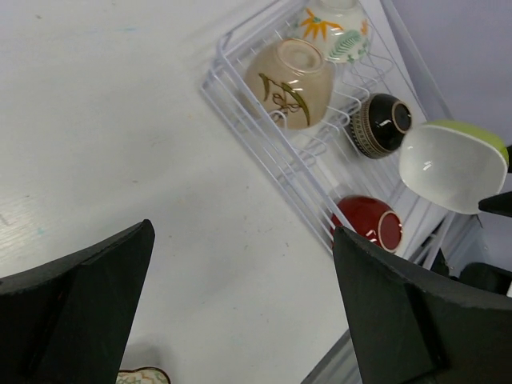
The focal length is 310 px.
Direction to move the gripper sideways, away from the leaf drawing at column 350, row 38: left.
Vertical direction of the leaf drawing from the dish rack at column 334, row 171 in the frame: up
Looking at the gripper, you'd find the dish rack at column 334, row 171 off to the right in this shot.
